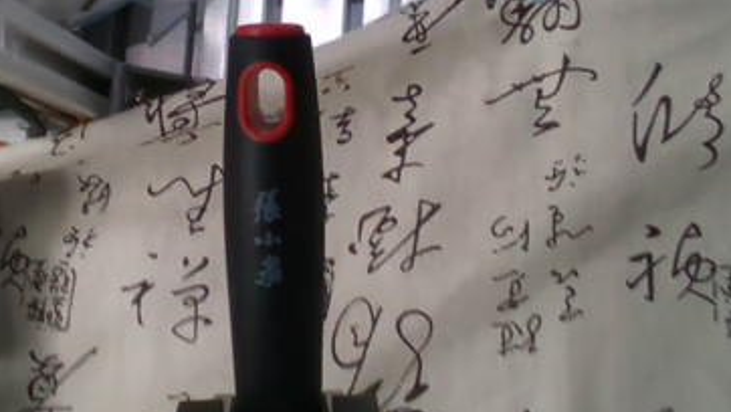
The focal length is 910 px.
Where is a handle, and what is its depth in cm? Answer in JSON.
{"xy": [271, 146], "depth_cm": 14.9}
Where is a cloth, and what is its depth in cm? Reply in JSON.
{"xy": [631, 134], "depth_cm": 37.5}
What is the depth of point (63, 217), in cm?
44.2
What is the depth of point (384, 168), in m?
0.40
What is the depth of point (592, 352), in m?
0.37
